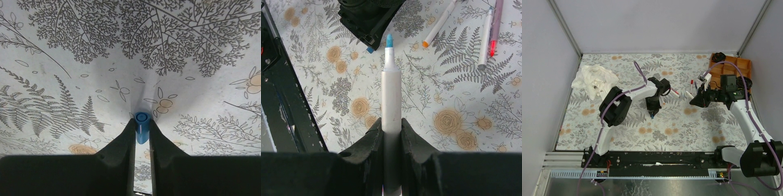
I want to know how far point [108, 111] is from the camera. I need it in centimetres. 14.8
Looking at this photo, is point [156, 36] or the blue cap @ [141, 118] farther from where the picture was taken? blue cap @ [141, 118]
Point [140, 55] to the blue cap @ [141, 118], how far in centimetres? 5.8
